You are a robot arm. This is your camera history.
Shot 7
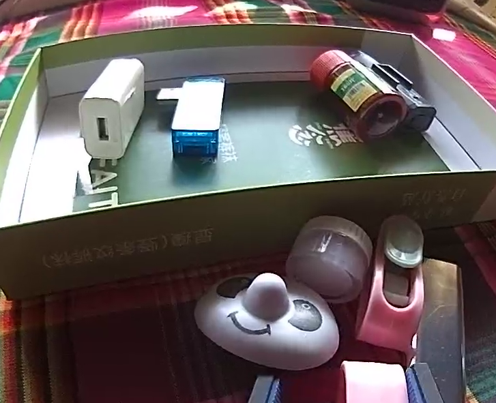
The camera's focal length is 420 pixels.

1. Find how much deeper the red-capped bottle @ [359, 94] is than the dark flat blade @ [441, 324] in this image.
7.3 cm
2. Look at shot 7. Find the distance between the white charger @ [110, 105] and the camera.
17.5 cm
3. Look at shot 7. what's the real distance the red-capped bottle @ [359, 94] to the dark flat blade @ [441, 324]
12.3 cm
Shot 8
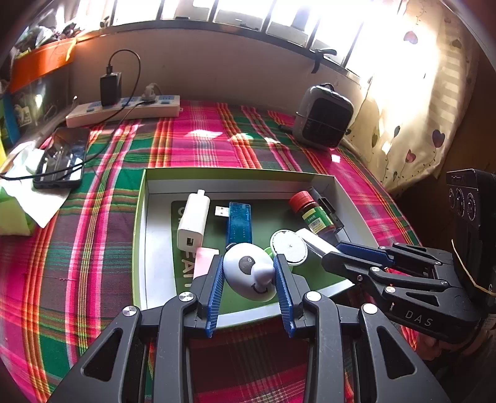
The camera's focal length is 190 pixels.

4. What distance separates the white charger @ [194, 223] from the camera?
14.2 cm
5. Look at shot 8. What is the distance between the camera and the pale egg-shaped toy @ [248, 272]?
11.1 cm
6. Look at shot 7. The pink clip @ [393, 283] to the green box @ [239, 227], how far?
5.5 cm
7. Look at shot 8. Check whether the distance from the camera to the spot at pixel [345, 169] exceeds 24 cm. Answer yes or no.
yes
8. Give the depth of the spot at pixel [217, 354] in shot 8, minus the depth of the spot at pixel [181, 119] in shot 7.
-8.1 cm
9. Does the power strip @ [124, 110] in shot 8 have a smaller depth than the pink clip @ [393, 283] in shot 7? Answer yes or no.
no
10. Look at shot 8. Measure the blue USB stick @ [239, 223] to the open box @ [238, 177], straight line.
5.8 cm
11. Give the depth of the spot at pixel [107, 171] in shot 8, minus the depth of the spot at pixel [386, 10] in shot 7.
-20.5 cm
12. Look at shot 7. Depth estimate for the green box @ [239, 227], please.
14.3 cm
